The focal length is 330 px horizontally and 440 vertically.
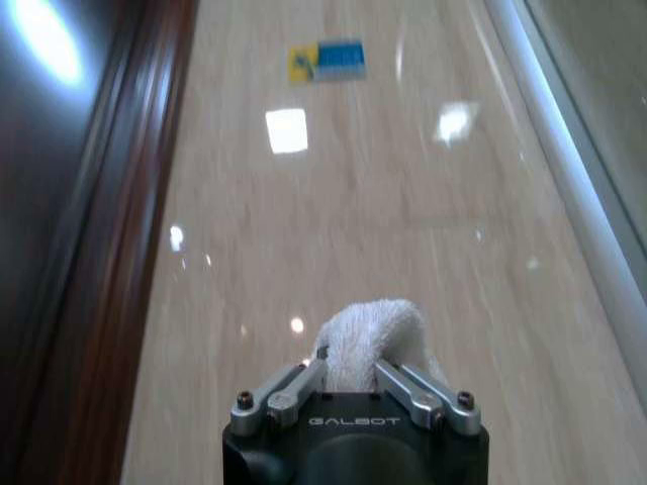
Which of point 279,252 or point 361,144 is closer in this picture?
point 279,252

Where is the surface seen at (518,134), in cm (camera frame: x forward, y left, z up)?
(51.4, -29.6, 13.4)

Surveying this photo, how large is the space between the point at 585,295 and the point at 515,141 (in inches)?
7.75

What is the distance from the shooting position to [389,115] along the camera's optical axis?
21.24 inches

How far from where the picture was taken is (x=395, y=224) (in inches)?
17.87

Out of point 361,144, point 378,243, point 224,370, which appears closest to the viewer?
point 224,370

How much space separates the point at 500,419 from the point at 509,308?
0.104m

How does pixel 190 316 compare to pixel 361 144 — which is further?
pixel 361 144

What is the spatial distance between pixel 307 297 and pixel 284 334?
0.045m

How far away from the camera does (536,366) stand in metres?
0.377

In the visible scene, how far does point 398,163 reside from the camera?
49.7 centimetres

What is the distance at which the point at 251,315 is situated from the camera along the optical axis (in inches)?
16.07

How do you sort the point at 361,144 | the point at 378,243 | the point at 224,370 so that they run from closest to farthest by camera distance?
the point at 224,370 → the point at 378,243 → the point at 361,144

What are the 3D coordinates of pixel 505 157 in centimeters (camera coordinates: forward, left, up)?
(49.7, -26.8, 10.4)

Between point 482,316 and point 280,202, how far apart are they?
11.36 inches

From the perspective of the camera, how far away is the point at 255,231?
45.8cm

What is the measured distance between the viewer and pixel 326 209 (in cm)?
46.8

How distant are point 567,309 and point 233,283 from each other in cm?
41.6

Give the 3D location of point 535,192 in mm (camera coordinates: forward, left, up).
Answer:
(471, -296, 61)

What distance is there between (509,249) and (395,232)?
149mm

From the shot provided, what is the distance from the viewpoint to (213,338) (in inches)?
15.67

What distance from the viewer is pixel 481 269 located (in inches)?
16.74

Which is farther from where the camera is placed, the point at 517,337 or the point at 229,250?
the point at 229,250
